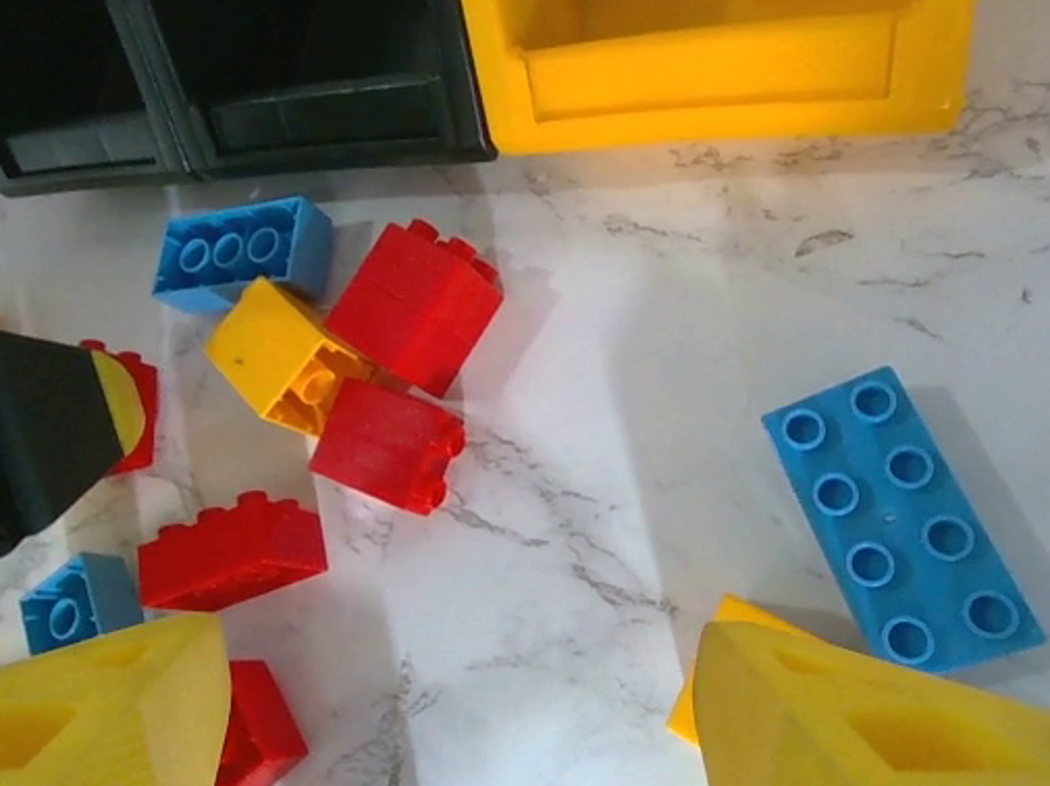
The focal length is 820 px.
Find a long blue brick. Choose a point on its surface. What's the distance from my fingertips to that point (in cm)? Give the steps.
Where the fingertips would meet: at (462, 661), depth ≈ 9.3 cm
Long blue brick: at (899, 514), depth ≈ 17.6 cm
Forward = object depth − fingertip depth = 17.6 − 9.3 = 8.3 cm
Right of the fingertips ≈ 9.5 cm
Down from the fingertips ≈ 0.1 cm
Straight-line distance = √(forward² + right² + down²) = √(8.3² + 9.5² + 0.1²) = 12.6 cm
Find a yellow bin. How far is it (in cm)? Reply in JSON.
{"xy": [707, 67], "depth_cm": 20.8}
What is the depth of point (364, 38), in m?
0.322
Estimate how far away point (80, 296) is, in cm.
35.4
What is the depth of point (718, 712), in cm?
8.6
